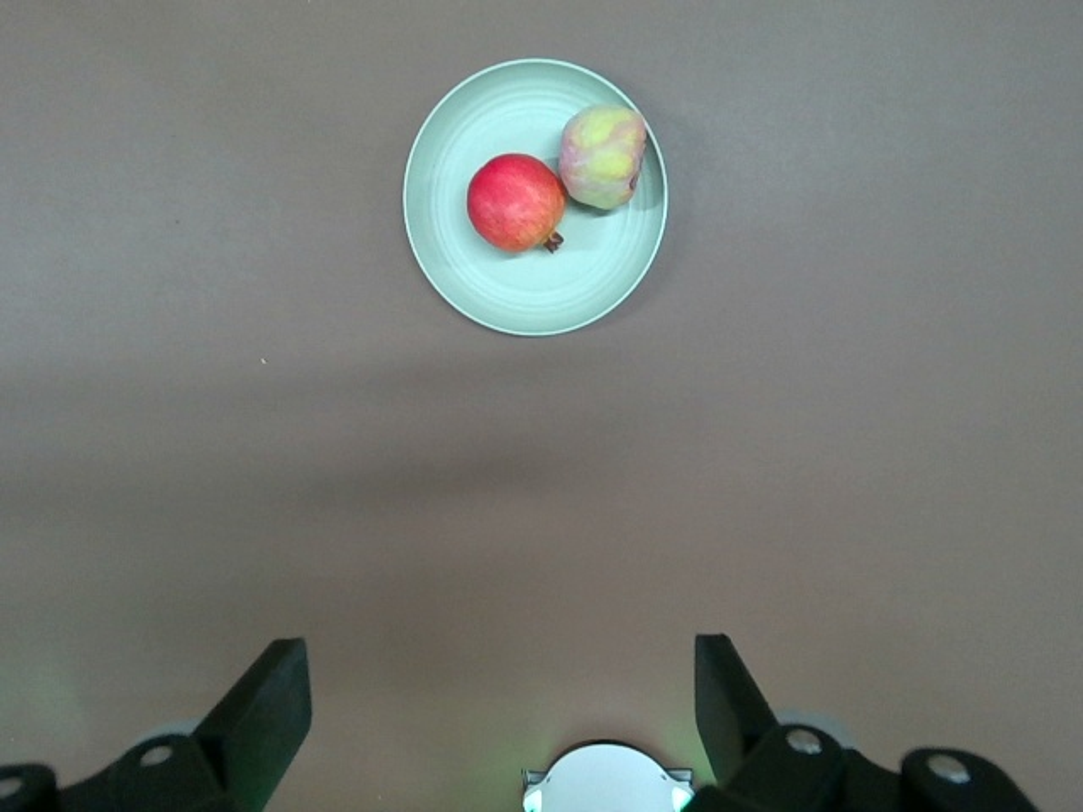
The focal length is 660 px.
The physical width of the round red pomegranate located at (513, 195) comes out to 0.077 m.
